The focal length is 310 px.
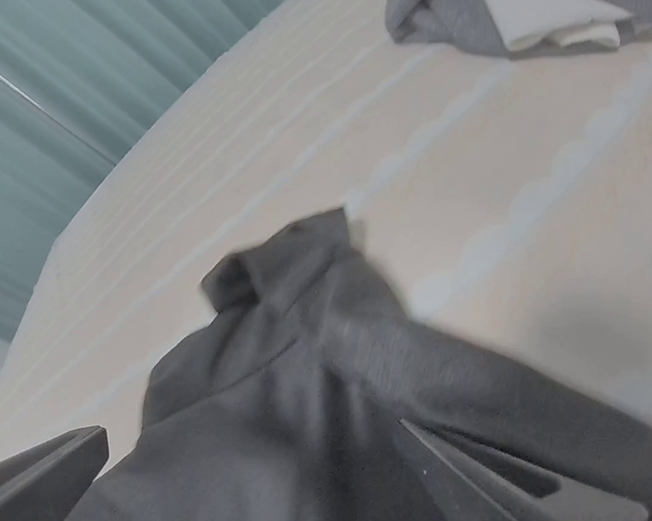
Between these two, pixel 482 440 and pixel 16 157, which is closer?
pixel 482 440

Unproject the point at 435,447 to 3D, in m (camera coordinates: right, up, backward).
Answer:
(0.031, -0.048, -0.077)

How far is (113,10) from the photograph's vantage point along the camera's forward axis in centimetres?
77.8

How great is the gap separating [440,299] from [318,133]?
17.2cm

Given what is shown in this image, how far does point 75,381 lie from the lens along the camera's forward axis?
0.246m

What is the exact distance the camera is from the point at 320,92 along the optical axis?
284 mm

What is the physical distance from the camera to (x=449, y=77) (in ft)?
0.645

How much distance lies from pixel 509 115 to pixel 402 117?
0.067 meters

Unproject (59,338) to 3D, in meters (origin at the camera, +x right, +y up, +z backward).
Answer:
(-0.388, -0.118, -0.348)

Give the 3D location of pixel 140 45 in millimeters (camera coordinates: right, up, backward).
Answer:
(-633, 817, -891)

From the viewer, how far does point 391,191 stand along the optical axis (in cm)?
17.1

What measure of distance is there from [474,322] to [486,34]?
185 millimetres

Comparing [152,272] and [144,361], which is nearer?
[144,361]

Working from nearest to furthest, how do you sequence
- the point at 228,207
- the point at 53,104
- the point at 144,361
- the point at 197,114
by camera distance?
the point at 144,361
the point at 228,207
the point at 197,114
the point at 53,104

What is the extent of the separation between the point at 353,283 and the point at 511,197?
0.262 ft

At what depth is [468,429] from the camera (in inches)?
3.26

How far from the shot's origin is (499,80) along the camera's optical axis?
17.1 centimetres

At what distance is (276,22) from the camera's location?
2.134 ft

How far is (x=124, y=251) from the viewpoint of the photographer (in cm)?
36.1

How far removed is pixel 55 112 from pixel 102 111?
210 mm

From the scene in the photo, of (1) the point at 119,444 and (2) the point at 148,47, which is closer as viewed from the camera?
(1) the point at 119,444

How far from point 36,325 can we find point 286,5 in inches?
40.74

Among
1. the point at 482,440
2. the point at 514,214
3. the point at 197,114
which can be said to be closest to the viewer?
the point at 482,440
